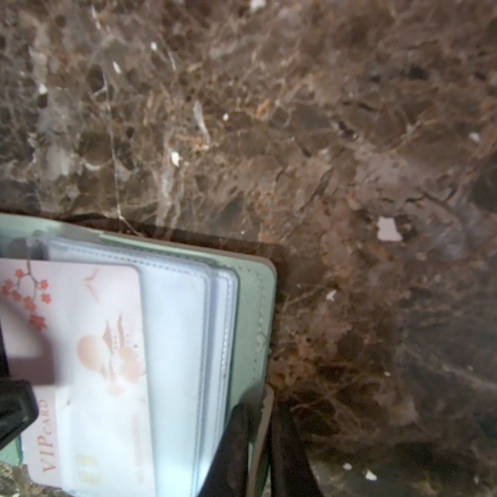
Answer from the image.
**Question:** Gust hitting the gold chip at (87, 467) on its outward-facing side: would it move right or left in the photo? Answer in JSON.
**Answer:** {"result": "right"}

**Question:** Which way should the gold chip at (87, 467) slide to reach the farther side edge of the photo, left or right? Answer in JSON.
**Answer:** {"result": "right"}

